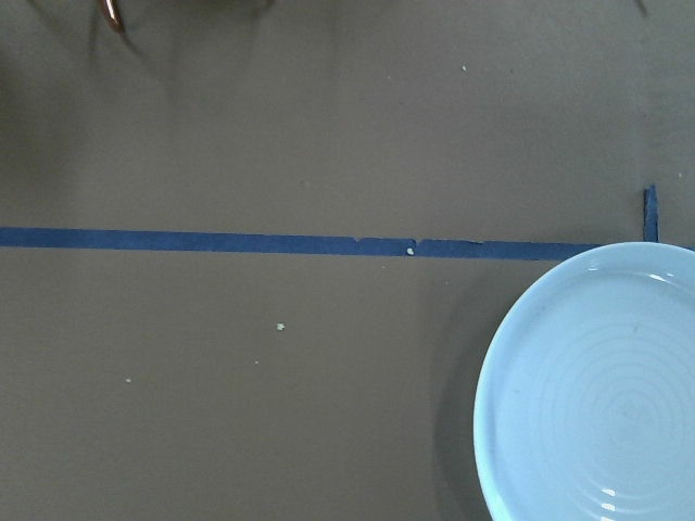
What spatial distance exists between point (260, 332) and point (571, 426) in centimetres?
16.6

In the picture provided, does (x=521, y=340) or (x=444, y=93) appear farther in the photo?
(x=444, y=93)

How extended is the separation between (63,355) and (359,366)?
5.69 inches

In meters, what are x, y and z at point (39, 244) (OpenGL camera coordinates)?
(-0.152, 0.009, -0.249)

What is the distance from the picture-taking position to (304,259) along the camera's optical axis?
26.2 cm

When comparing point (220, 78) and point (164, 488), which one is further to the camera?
point (220, 78)

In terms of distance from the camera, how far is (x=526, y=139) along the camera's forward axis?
28.3 cm

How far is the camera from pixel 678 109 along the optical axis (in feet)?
0.97

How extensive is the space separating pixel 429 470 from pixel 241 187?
17.4 cm

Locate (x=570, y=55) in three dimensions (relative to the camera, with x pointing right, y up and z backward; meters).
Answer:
(0.130, 0.121, -0.293)

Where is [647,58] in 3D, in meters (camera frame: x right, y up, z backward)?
(0.178, 0.122, -0.299)

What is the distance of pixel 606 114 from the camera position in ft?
0.95

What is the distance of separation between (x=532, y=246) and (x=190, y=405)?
19.6cm

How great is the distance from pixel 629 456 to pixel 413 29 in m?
0.26

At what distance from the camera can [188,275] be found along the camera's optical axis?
0.25 m

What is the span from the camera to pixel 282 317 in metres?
0.26

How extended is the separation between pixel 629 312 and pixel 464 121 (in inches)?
5.31

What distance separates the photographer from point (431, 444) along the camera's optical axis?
256 mm

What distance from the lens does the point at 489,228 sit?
274 mm

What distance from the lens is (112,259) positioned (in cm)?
25.2
